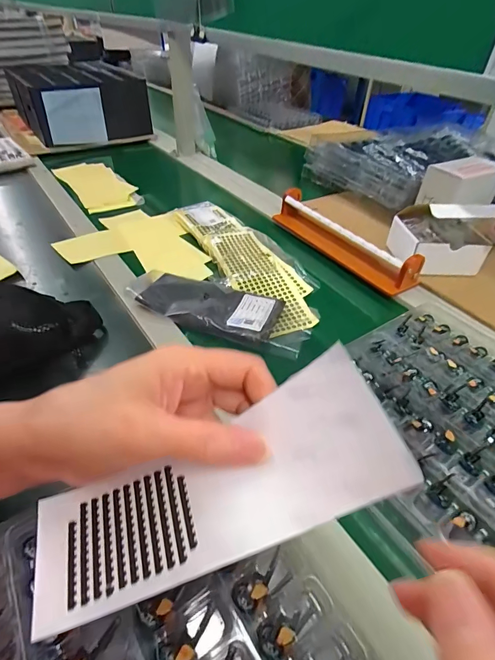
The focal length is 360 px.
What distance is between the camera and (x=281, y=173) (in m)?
1.257

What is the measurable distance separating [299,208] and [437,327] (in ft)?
1.092

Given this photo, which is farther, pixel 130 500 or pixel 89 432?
pixel 130 500

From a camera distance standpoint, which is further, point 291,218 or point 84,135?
point 84,135

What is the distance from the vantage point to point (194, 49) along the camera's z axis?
1.115 metres

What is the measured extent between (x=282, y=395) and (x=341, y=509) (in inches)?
2.16

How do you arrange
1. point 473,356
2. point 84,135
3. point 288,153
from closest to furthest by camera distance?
point 473,356 < point 84,135 < point 288,153

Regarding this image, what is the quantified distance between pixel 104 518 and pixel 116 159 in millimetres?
984

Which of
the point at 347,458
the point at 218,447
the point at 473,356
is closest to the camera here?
the point at 347,458

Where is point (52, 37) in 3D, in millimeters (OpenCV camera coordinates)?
(-587, -881, 1098)

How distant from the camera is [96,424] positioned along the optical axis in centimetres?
16.7

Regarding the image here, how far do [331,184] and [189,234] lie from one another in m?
0.380

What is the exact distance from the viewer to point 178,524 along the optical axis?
0.583 feet

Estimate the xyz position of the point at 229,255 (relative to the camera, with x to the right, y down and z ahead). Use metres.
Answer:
(-0.028, -0.116, 0.566)

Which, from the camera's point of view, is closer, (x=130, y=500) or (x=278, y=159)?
(x=130, y=500)

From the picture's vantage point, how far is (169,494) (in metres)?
0.187

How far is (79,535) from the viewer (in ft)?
0.619

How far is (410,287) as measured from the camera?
554mm

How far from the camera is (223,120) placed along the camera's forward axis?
1.286 m

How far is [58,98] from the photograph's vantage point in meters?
0.901

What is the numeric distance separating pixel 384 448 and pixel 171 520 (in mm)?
109

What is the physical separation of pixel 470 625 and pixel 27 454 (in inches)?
7.46

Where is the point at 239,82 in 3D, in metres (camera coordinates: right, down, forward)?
(-0.029, -0.833, 1.226)
